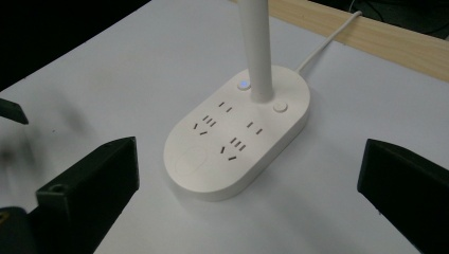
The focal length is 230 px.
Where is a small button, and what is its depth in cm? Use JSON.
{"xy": [241, 84], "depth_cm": 26.6}
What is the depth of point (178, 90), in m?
0.33
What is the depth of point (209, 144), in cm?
23.3
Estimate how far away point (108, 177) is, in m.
0.07
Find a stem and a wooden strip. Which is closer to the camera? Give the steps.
Stem: pixel (256, 48), depth: about 19.1 cm
Wooden strip: pixel (382, 39), depth: about 32.7 cm
Depths: 19.1 < 32.7
Closer to the camera: stem
